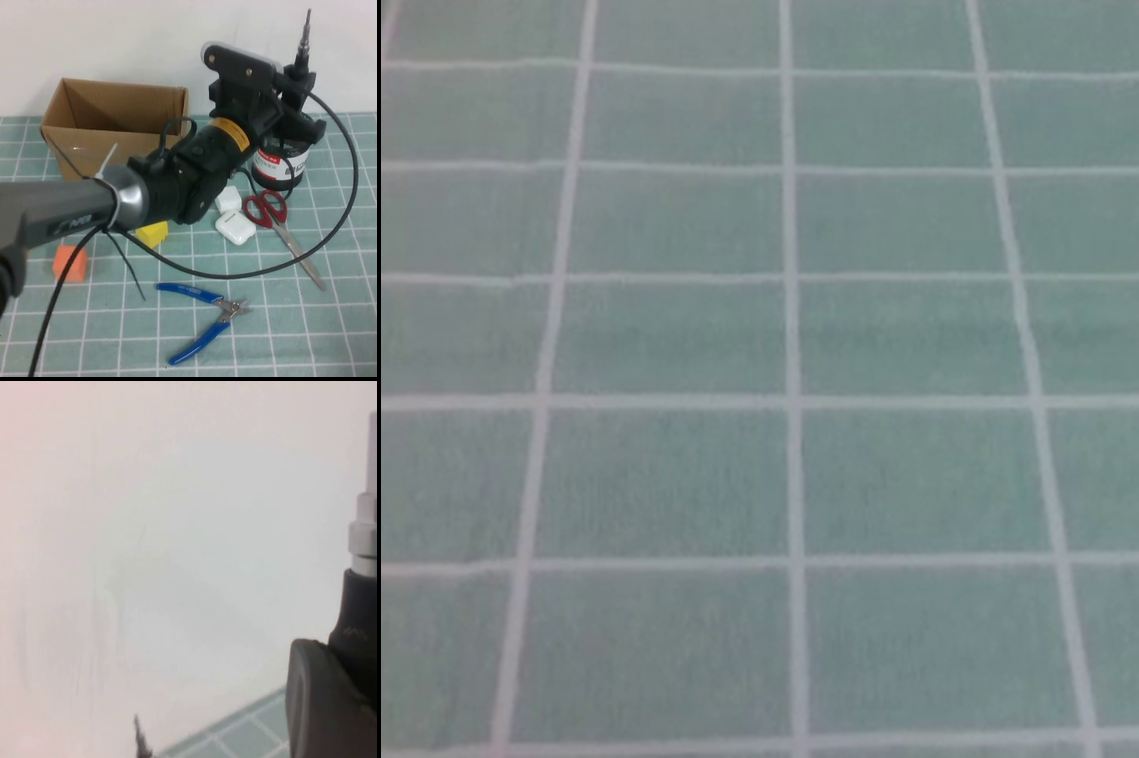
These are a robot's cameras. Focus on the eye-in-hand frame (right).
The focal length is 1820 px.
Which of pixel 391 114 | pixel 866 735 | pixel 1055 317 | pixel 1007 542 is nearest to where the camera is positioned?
pixel 866 735

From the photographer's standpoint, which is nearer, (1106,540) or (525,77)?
(1106,540)

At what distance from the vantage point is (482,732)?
1.008ft

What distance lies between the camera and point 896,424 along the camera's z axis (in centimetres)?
35.9

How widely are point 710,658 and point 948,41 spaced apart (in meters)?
0.200

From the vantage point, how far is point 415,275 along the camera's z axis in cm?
38.9

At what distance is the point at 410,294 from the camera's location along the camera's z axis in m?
0.385

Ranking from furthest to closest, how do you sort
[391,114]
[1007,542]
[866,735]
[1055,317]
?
[391,114] → [1055,317] → [1007,542] → [866,735]

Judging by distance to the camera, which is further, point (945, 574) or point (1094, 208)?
point (1094, 208)

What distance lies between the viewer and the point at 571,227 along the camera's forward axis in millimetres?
401

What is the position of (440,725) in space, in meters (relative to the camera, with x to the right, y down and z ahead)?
(-0.052, 0.057, 0.308)

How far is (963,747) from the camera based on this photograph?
30.4 cm

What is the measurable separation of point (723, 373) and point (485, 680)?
8.4 cm

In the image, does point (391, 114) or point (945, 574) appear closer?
point (945, 574)

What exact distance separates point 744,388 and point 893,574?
55mm

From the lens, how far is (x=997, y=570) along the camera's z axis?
0.332 m

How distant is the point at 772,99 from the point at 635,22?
1.76 inches

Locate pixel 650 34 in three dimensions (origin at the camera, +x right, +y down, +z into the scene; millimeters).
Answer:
(-26, -84, 455)

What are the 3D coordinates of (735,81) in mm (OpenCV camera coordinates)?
(-6, -71, 442)

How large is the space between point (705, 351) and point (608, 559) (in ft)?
0.186

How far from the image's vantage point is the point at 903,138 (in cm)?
42.7

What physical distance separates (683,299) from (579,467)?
51 mm

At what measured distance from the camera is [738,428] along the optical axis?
358mm
